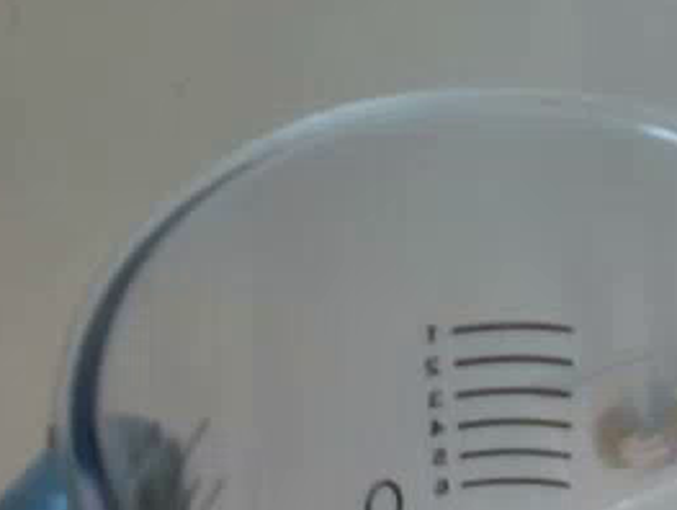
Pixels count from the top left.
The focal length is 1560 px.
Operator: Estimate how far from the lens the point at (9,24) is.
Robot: 736 millimeters.
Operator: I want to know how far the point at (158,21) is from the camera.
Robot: 745 millimeters.
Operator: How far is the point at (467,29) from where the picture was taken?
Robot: 781 millimeters.
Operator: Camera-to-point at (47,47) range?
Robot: 741 millimeters.
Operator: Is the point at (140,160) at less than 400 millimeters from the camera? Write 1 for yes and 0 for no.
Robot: 0
